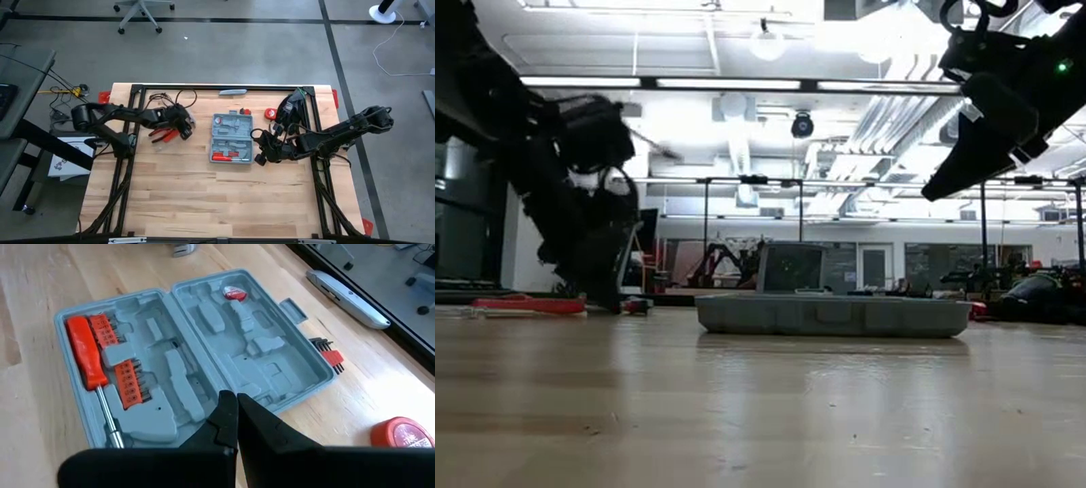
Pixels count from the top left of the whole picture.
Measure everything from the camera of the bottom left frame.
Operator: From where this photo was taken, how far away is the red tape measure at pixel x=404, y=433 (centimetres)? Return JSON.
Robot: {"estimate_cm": 22.8}
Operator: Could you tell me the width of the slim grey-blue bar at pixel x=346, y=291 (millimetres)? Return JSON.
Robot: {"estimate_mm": 31}
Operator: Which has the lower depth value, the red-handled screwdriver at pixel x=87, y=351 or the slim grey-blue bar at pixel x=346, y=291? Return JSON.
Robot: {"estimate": "red-handled screwdriver"}
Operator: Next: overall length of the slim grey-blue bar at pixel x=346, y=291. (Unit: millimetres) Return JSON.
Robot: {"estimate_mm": 152}
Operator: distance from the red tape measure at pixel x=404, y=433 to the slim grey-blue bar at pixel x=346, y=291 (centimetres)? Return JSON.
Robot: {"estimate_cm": 22.7}
